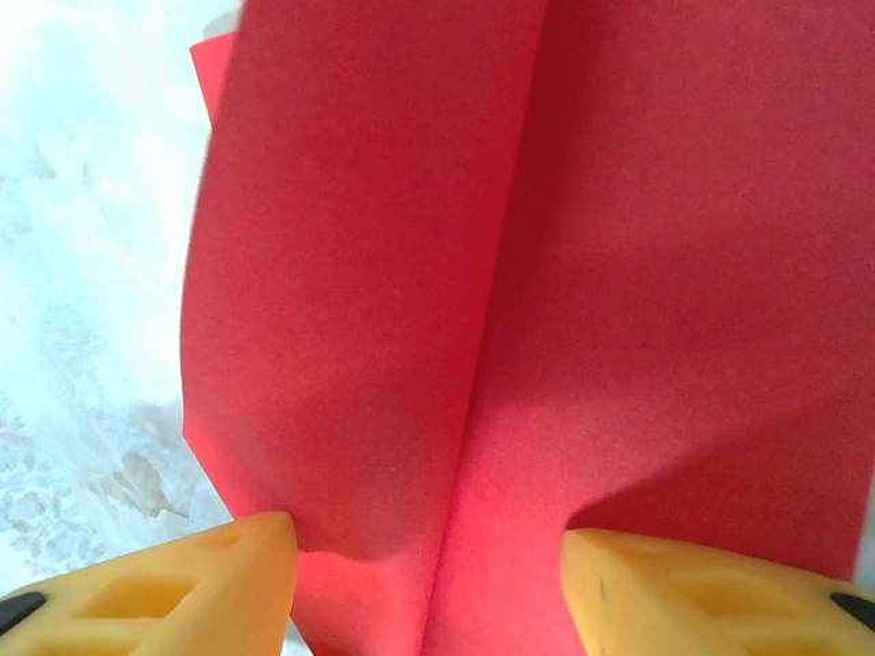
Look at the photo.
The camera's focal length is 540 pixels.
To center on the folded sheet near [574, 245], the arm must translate right.
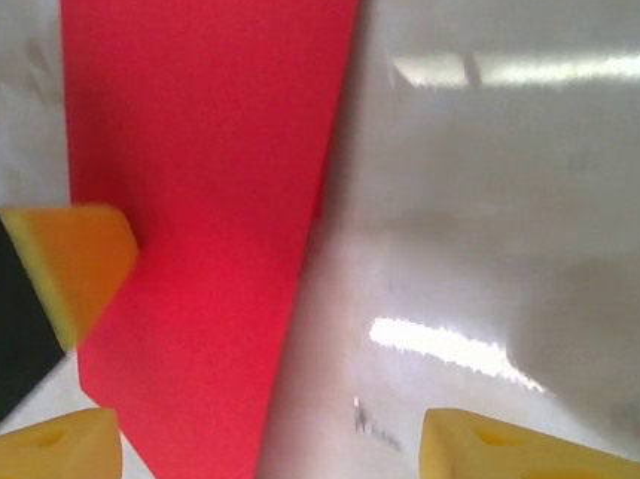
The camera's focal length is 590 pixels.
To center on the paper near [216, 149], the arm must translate left.
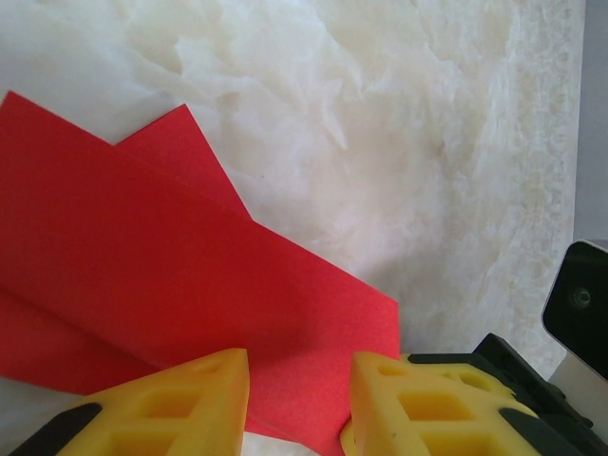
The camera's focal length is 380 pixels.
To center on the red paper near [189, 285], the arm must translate left.
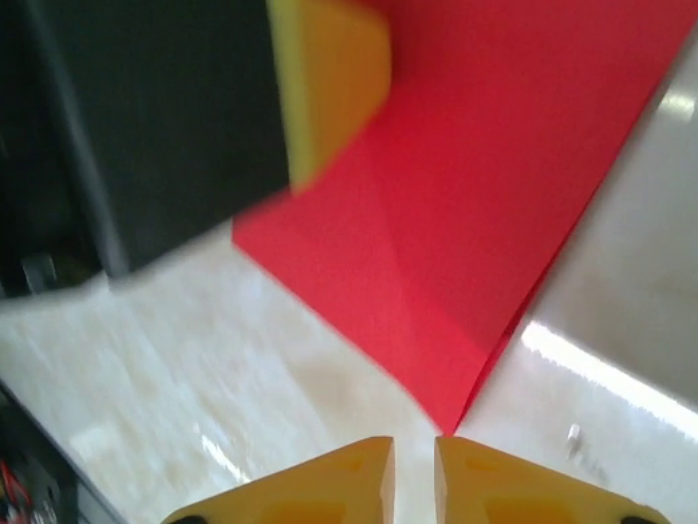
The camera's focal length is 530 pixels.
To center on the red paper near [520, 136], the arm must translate right.
